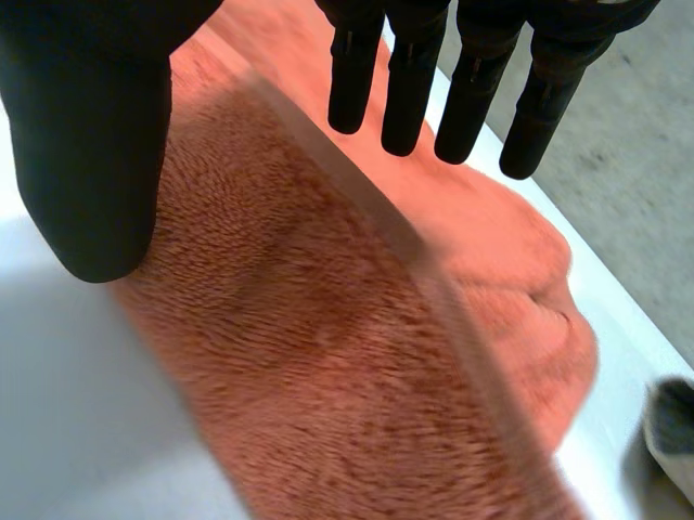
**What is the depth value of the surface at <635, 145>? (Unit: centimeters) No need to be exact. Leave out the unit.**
52

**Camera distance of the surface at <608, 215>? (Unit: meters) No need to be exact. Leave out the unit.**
0.55

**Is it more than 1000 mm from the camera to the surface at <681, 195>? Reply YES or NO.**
NO

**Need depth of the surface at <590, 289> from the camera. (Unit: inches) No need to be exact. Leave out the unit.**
17

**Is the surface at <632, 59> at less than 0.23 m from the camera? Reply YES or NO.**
NO

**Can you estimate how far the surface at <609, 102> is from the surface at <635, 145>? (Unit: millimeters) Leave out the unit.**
63

